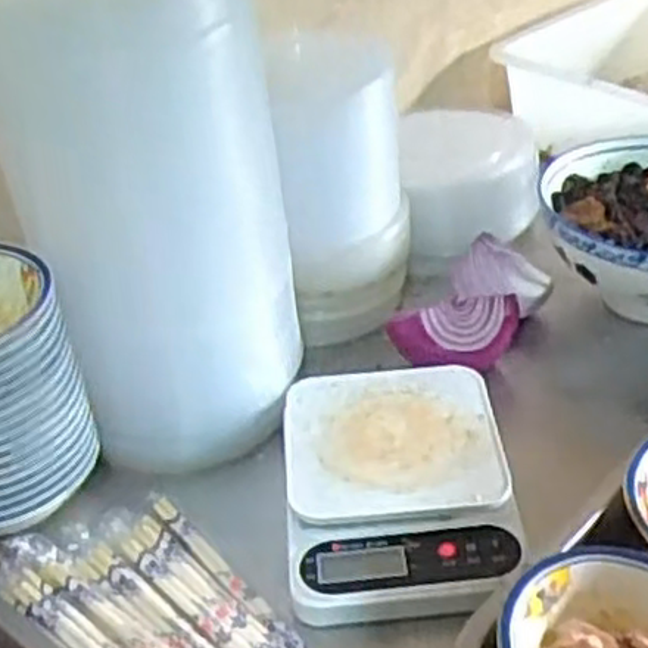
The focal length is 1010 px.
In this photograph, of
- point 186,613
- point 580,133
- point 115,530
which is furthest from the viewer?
point 580,133

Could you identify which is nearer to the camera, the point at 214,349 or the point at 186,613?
the point at 186,613

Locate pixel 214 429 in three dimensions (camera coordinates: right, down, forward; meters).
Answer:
(-0.076, 0.073, 0.709)

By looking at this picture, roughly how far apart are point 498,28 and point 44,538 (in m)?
0.706

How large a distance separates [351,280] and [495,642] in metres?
0.341

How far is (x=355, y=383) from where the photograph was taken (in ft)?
2.352

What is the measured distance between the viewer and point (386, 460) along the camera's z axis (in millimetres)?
651

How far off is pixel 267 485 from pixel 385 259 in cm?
21.3

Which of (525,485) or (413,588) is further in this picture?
(525,485)

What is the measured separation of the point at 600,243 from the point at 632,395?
0.127m

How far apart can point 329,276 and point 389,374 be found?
0.106 metres

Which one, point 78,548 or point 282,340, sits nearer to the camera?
point 78,548

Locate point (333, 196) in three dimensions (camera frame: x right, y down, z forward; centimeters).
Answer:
(0.7, -9.5, 75.5)

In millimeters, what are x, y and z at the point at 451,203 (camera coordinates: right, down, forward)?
(111, -104, 875)

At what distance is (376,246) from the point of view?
31.17 inches

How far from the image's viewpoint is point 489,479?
62.6 centimetres

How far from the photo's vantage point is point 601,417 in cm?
76.0

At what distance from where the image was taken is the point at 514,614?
542mm

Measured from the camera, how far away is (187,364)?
691 millimetres

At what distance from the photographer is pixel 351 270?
79.0cm

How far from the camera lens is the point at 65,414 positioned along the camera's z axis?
630 millimetres

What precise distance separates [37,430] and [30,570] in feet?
0.271

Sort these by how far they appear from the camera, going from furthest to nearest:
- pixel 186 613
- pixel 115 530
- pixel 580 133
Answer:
pixel 580 133
pixel 115 530
pixel 186 613
